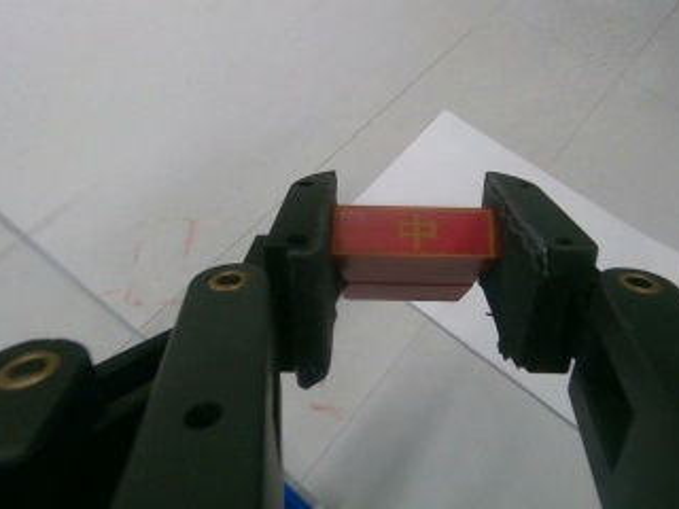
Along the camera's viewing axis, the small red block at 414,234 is 10 cm out.
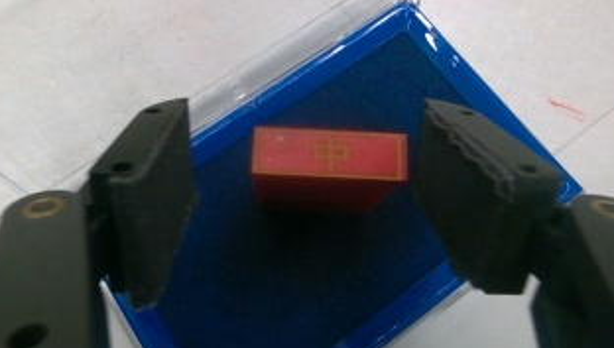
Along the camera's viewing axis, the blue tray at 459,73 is 14 cm out.
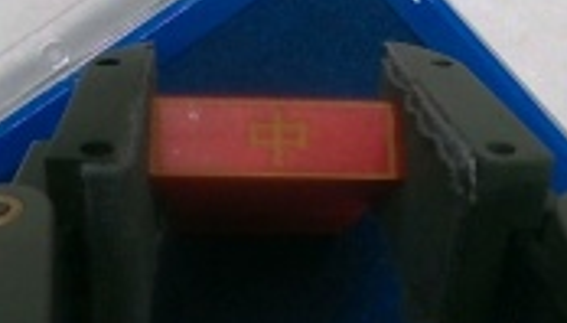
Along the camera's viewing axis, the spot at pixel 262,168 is 10 cm out.
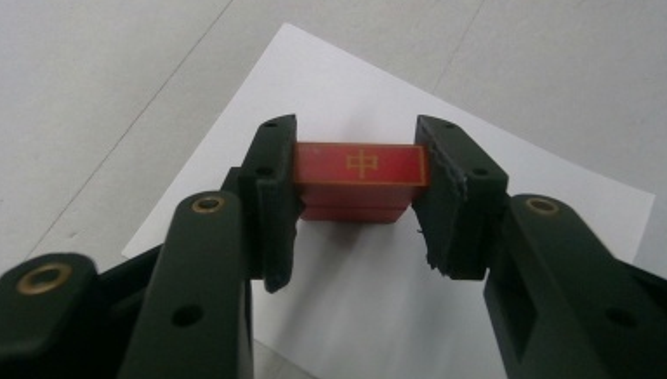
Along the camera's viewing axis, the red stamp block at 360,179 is 10 cm out.
